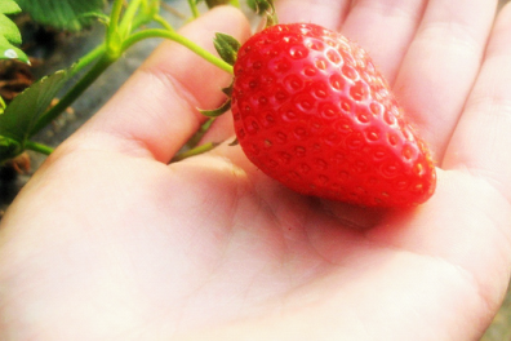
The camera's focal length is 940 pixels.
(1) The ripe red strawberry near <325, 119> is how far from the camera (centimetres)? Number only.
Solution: 20.9
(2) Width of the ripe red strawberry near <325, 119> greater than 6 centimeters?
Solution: No.
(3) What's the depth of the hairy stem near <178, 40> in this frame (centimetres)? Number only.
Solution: 22.4
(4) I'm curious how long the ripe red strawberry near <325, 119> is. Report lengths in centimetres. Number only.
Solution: 5.3
